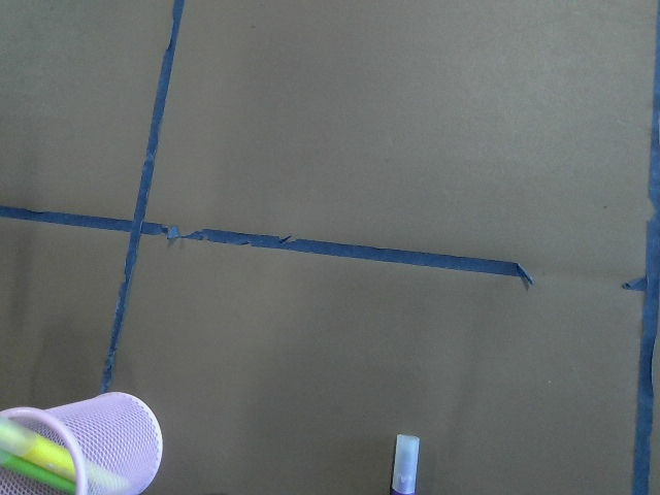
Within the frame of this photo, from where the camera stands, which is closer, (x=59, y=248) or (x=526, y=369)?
(x=526, y=369)

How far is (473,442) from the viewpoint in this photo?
0.34 meters

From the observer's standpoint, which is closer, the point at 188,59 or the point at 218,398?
the point at 218,398

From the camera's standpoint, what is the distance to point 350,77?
0.39 meters

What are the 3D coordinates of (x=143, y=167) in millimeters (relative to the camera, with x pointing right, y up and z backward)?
(-162, 68, -412)

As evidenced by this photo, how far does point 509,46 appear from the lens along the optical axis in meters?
0.38

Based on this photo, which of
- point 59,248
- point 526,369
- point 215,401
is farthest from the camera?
point 59,248

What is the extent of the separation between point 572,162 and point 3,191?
484 millimetres

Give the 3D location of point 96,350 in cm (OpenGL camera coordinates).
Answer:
(-19.3, -8.6, -39.2)

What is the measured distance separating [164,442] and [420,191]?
0.28m

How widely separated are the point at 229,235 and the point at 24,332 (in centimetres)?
19.8

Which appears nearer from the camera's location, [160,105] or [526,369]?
[526,369]

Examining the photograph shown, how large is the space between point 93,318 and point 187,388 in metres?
0.10

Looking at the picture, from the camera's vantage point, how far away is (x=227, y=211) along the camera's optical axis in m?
0.39

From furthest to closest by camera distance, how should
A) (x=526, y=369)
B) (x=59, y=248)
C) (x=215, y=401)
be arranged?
(x=59, y=248)
(x=215, y=401)
(x=526, y=369)

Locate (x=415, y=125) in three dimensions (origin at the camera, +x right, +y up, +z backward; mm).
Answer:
(67, 96, -378)

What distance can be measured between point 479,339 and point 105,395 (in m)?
0.29

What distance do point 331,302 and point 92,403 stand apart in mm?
188

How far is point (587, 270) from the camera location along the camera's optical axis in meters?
0.34

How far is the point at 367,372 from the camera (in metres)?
0.35

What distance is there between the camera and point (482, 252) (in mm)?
354

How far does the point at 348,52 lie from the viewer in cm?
39.7

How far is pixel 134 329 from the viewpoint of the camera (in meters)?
0.39
